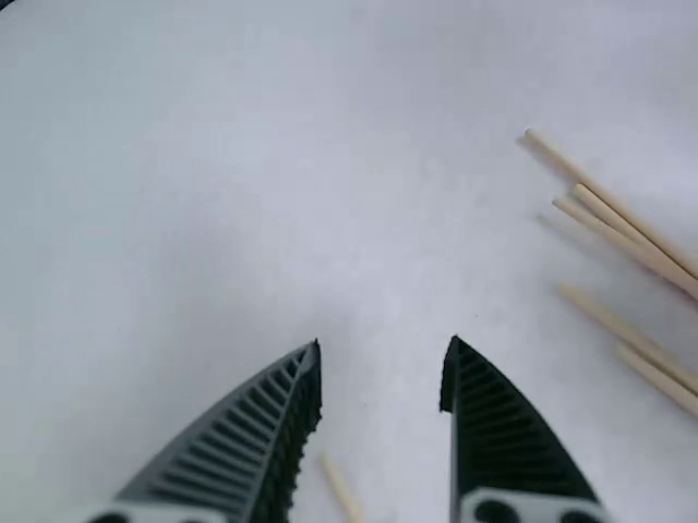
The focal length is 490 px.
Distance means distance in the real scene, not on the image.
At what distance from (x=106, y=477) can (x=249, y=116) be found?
7.57 inches

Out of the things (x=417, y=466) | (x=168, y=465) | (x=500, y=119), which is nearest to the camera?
(x=168, y=465)

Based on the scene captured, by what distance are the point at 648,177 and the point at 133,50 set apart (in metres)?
0.310

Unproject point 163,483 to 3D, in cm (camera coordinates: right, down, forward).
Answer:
(-3.1, 3.7, 8.2)

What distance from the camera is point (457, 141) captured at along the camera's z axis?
0.250 metres

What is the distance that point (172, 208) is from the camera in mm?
256

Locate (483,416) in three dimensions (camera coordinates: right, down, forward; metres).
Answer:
(0.027, 0.031, 0.098)

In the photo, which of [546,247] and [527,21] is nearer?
[546,247]

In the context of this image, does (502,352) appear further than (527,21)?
No

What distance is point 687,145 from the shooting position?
9.02 inches

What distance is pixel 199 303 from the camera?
0.746 feet

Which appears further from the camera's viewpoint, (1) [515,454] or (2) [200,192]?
(2) [200,192]

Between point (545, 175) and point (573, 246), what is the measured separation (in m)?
0.039

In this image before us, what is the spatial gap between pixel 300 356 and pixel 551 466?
0.061 m

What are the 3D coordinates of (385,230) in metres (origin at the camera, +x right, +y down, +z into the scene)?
(0.017, -0.014, 0.231)

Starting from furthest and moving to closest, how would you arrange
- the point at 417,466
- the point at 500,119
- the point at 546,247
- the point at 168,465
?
1. the point at 500,119
2. the point at 546,247
3. the point at 417,466
4. the point at 168,465

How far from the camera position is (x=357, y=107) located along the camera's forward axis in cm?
27.1

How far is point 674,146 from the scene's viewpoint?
230 mm

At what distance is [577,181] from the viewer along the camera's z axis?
22.9 cm

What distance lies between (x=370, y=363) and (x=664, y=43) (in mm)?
232

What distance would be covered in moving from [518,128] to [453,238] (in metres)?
0.072

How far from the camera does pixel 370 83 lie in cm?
27.8

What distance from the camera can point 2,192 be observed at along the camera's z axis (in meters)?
0.281
